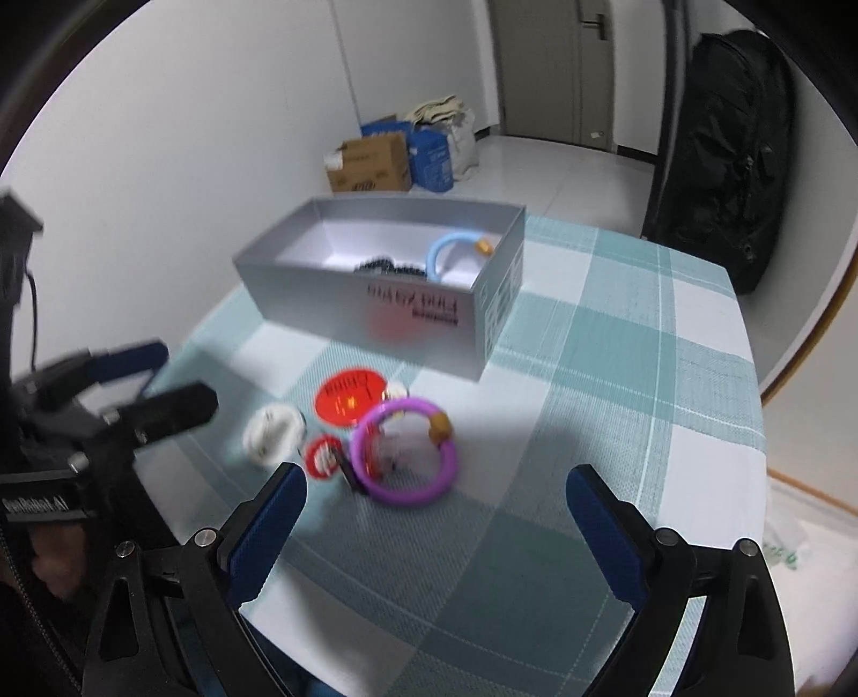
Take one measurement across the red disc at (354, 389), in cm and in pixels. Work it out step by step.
Actual span: about 4.0 cm
Edges: (322, 419), (375, 372)
Span in the image = sqrt((375 - 322)^2 + (419 - 372)^2) = 71 px
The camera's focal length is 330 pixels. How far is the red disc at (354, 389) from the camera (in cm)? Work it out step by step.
Distance = focal length * actual span / span in the image = 330 * 4.0 / 71 = 18.6 cm
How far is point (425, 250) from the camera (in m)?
0.237
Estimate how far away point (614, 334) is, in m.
0.186
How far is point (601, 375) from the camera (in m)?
0.169
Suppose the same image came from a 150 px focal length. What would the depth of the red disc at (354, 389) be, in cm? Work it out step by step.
Distance = focal length * actual span / span in the image = 150 * 4.0 / 71 = 8.5 cm
